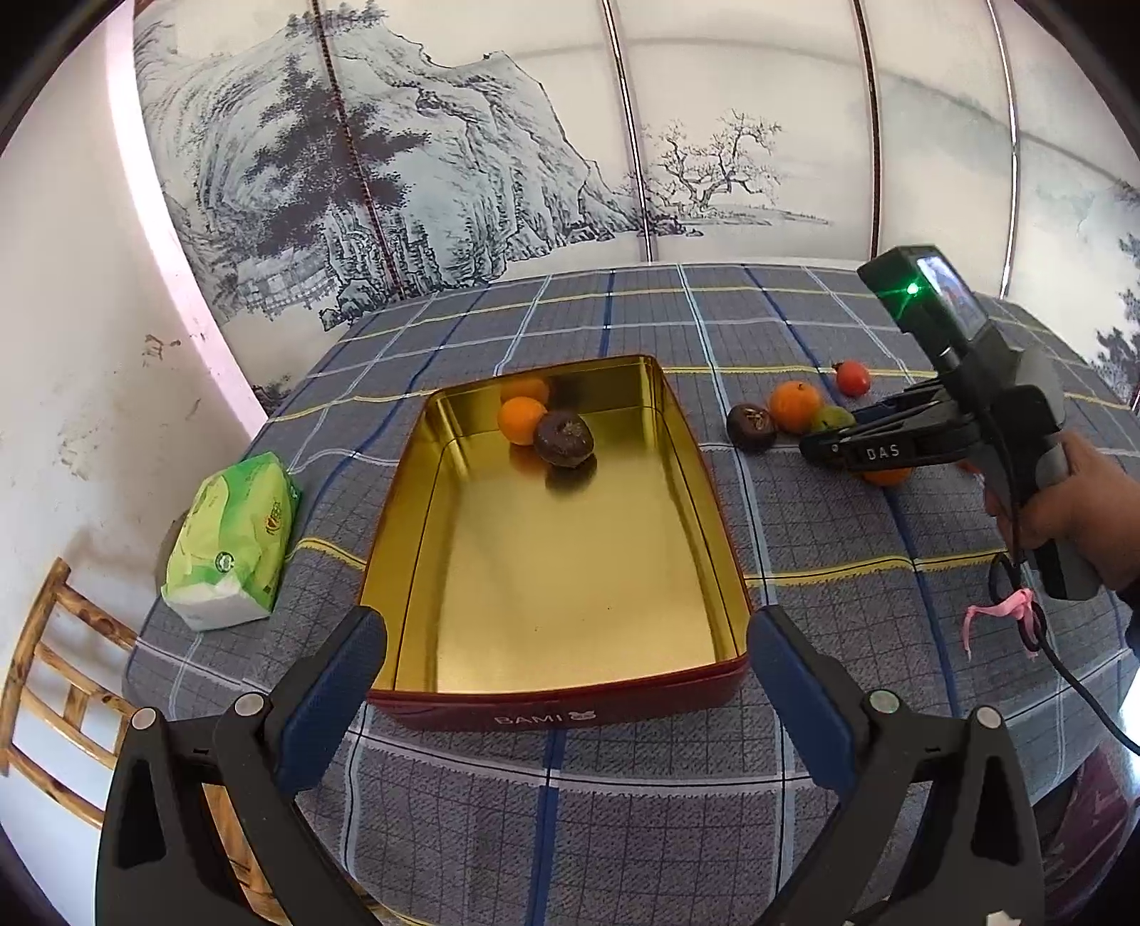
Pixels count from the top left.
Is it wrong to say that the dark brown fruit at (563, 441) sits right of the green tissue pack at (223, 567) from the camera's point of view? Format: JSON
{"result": "no"}
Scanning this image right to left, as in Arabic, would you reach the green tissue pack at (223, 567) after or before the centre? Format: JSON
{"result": "after"}
